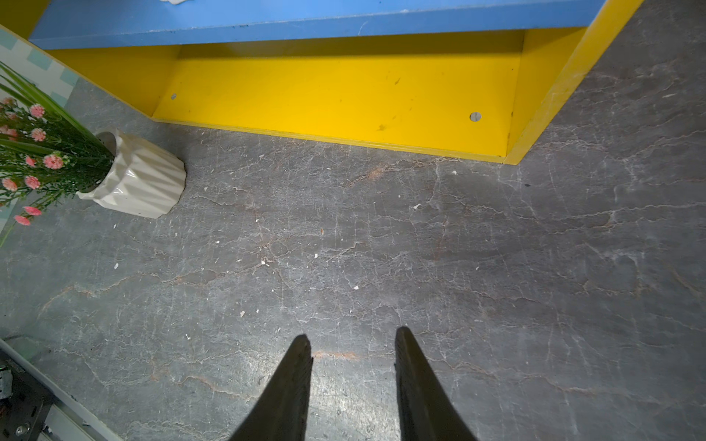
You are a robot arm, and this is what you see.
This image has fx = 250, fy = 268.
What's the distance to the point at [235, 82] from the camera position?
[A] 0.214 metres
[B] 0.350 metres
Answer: [B]
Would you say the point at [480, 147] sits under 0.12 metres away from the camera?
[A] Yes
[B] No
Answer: [B]
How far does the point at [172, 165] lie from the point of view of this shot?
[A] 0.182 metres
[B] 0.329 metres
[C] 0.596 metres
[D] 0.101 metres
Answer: [B]
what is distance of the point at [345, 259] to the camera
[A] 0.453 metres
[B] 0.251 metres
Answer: [B]
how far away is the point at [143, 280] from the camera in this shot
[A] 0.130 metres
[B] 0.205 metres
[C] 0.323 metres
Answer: [C]
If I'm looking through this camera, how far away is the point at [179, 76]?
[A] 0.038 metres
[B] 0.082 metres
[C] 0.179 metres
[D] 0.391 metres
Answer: [D]
